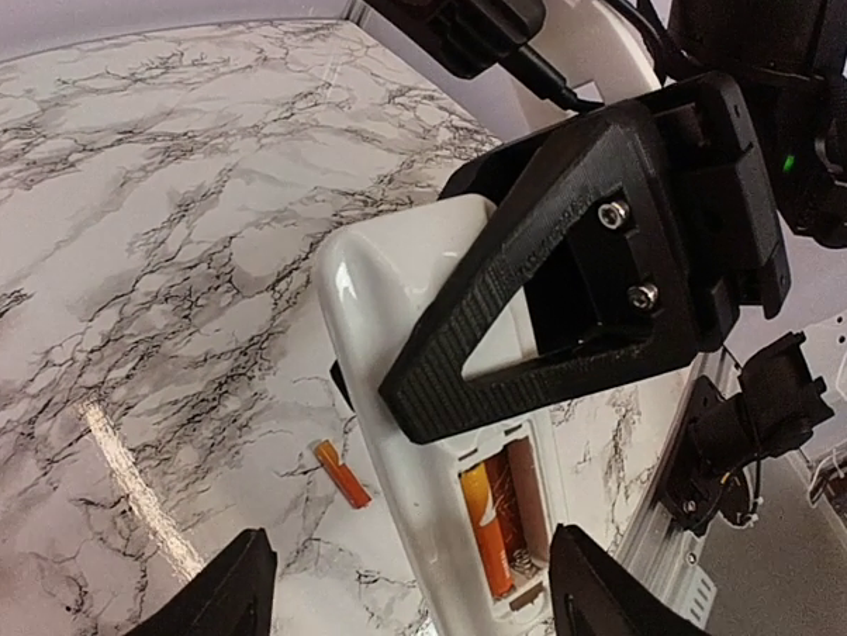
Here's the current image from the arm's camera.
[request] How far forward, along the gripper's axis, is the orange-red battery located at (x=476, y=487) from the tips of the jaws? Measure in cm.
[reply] 1.8 cm
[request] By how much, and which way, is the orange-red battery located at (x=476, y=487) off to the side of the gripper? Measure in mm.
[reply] Right 16 mm
